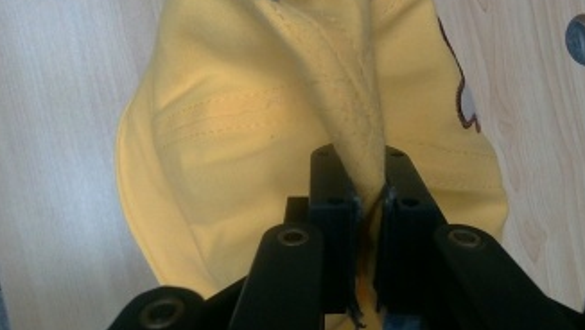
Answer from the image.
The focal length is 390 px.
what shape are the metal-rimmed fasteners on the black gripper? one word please round
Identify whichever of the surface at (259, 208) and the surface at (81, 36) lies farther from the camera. Probably the surface at (81, 36).
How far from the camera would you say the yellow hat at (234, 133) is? That's 0.138 metres.
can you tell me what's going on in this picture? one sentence a black robot gripper is pinching a fold of yellow fabric, which looks like a hat, over a light wood-look surface.
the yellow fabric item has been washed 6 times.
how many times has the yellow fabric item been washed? it has been washed 6 times.
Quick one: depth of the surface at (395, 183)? The camera is 0.088 metres from the surface at (395, 183).
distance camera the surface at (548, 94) Estimated at 0.346 metres.
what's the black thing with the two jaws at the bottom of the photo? it's a gripper.
